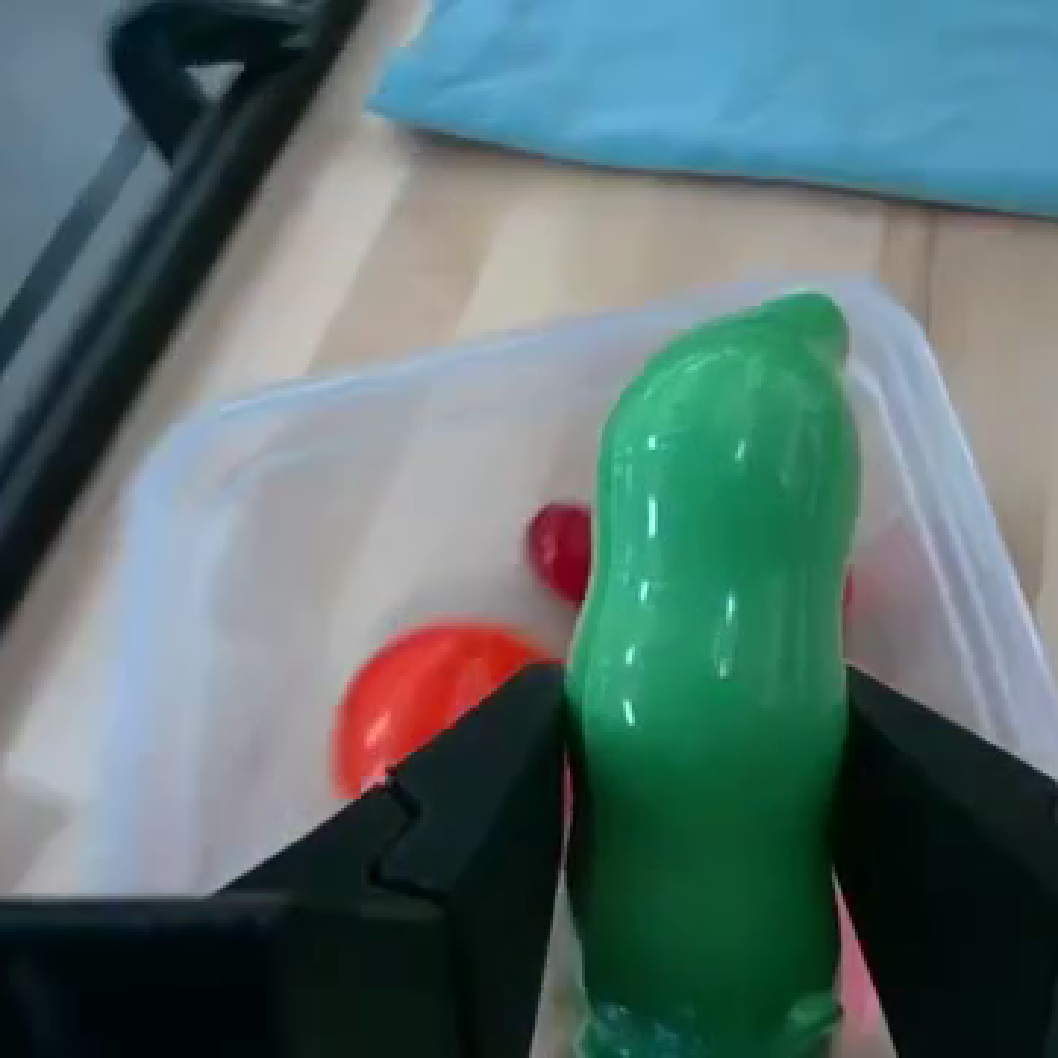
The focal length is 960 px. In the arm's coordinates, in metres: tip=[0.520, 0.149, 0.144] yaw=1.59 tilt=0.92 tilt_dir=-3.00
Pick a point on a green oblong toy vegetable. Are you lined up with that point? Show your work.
Green oblong toy vegetable: pixel (718, 648)
Spot straight below the gripper: (692, 703)
Gap right in the image: about 0.004 m
Gap up in the image: about -0.004 m
Image right, in the arm's axes = (cos(yaw), sin(yaw)) = (cos(1.59), sin(1.59)) = (-0.019, 1.000)
Image up, in the arm's axes = (-sin(yaw), cos(yaw)) = (-1.000, -0.019)
Move = gap right * image right + gap up * image up = 0.004 * (-0.019, 1.000) + (-0.004) * (-1.000, -0.019) = (0.004, 0.004) m
Target = tip + move = (0.520, 0.149) + (0.004, 0.004) = (0.524, 0.153) m
Distance to move = sqrt(0.004^2 + 0.004^2) = 0.006 m
Lined up (within 0.02 m)? 0.006 < 0.02, so yes
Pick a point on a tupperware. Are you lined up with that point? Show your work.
Tupperware: pixel (271, 530)
Spot straight below the gripper: (692, 703)
Gap right in the image: about -0.133 m
Gap up in the image: about 0.113 m
Image right, in the arm's axes = (cos(yaw), sin(yaw)) = (cos(1.59), sin(1.59)) = (-0.019, 1.000)
Image up, in the arm's axes = (-sin(yaw), cos(yaw)) = (-1.000, -0.019)
Move = gap right * image right + gap up * image up = -0.133 * (-0.019, 1.000) + 0.113 * (-1.000, -0.019) = (-0.110, -0.135) m
Target = tip + move = (0.520, 0.149) + (-0.110, -0.135) = (0.410, 0.014) m
Distance to move = sqrt((-0.110)^2 + (-0.135)^2) = 0.174 m
Lined up (within 0.02 m)? 0.174 >= 0.02, so no
